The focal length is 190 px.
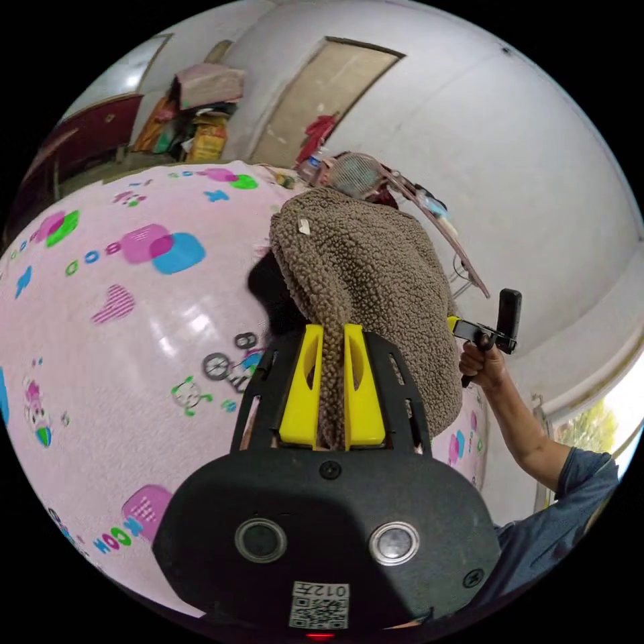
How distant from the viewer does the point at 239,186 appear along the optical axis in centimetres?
54.7

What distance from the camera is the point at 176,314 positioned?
0.287 meters

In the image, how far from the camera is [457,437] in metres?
0.700

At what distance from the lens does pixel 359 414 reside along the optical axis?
69 millimetres

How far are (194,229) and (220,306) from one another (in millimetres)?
239

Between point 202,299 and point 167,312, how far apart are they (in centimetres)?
7.7

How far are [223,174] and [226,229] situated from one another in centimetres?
36.5

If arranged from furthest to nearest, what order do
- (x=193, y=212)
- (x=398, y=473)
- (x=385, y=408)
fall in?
(x=193, y=212) → (x=385, y=408) → (x=398, y=473)

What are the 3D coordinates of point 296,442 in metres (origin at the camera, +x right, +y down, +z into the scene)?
(-0.010, 0.042, 0.061)

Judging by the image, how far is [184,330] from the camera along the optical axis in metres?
0.285

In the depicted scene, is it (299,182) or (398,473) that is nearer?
(398,473)

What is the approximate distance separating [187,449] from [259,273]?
39.9 cm

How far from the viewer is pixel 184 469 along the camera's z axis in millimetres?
188

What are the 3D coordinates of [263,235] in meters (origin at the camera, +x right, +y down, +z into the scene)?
(-0.179, -0.271, 0.507)

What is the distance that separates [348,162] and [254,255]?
607 mm

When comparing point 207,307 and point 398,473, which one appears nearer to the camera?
point 398,473

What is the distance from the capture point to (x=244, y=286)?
1.312 ft

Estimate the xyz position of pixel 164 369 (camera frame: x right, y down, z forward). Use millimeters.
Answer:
(-261, 71, 239)

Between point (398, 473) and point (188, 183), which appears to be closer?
point (398, 473)

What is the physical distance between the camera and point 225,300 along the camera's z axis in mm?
358

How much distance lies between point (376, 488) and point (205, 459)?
1.014ft

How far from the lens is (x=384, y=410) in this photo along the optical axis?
70 mm

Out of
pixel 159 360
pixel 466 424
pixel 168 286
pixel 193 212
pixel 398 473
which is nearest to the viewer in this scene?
pixel 398 473
